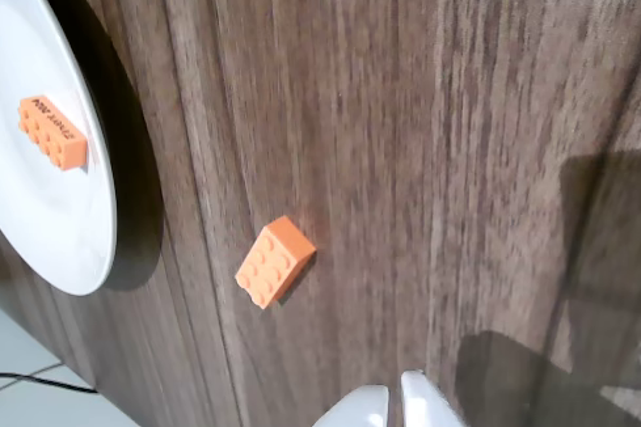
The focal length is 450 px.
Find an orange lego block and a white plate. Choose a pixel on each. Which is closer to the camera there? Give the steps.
Orange lego block: at (279, 253), depth: about 15.8 cm
White plate: at (55, 214), depth: about 27.2 cm
Depths: 15.8 < 27.2
Closer: orange lego block
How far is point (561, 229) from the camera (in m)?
0.108
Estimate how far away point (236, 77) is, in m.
0.154
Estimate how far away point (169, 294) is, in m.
0.242
